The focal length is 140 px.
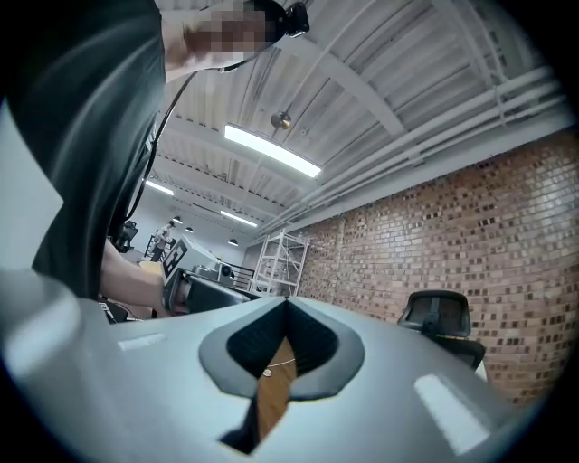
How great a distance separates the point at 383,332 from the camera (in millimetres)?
55
